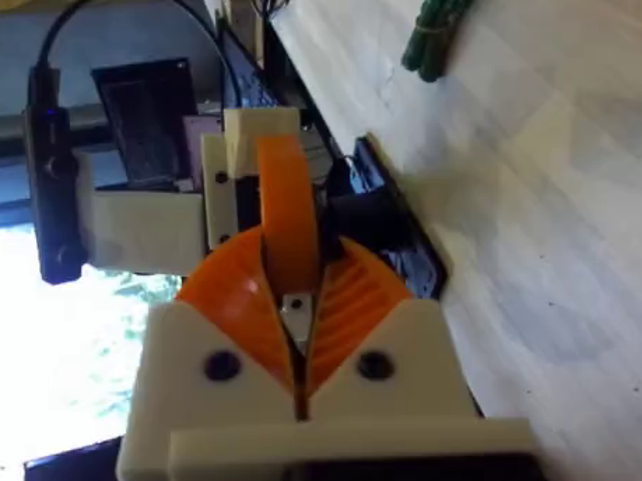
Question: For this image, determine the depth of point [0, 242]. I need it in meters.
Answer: 3.376 m

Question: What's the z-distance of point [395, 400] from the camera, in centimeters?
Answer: 11.0 cm

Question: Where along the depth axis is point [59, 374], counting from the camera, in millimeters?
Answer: 3140 mm

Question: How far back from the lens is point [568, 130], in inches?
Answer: 12.0 in

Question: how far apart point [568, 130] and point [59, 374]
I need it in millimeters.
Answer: 3473 mm

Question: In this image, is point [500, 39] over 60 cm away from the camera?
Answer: no

